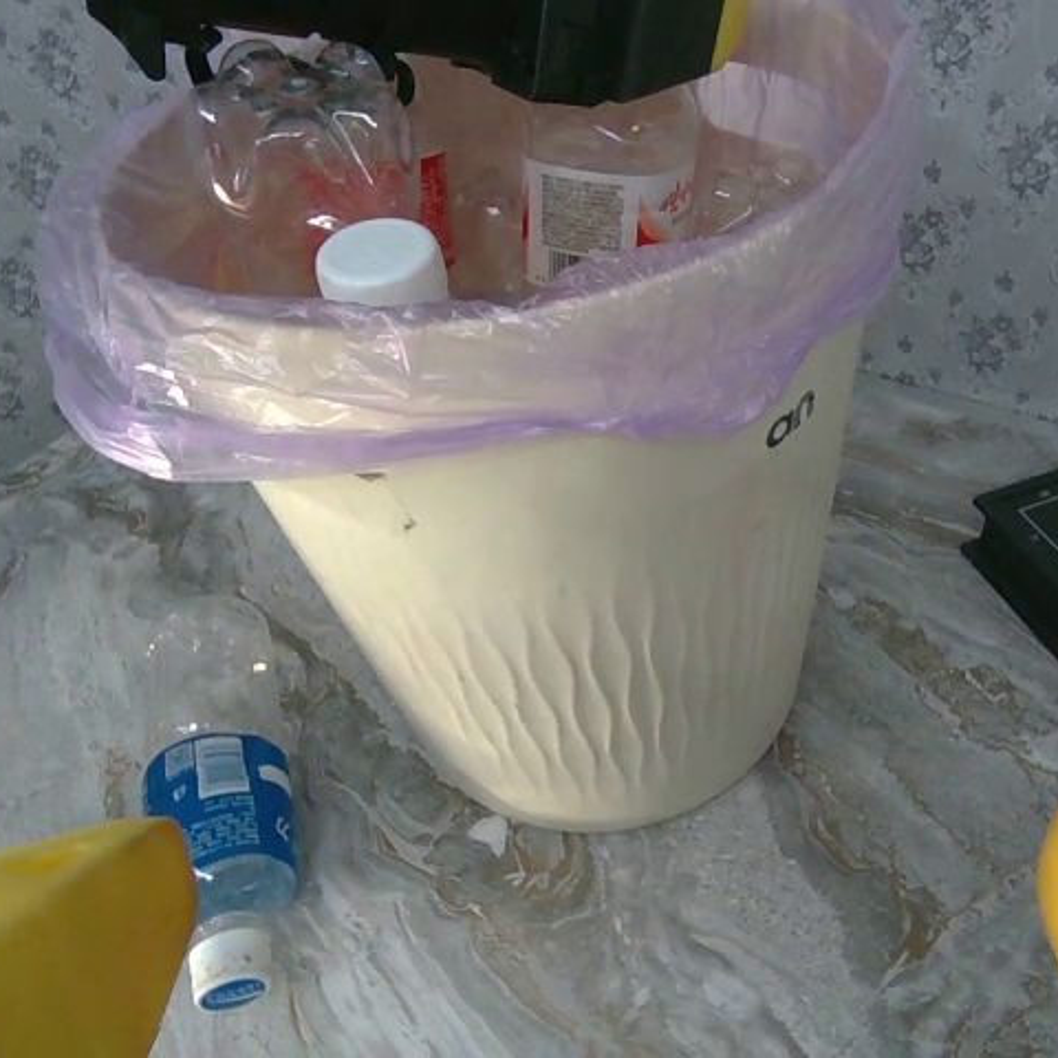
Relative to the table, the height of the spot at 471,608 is 193 millimetres.
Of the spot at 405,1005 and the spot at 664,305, the spot at 405,1005 is lower.
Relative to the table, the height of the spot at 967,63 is 211 millimetres.
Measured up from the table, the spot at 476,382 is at 286 millimetres.
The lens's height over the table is 396 millimetres.
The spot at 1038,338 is 45 millimetres above the table.
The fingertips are 305 millimetres off the table.
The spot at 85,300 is 303 millimetres above the table.
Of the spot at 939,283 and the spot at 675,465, the spot at 675,465 is higher.
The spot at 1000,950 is 0 millimetres above the table.
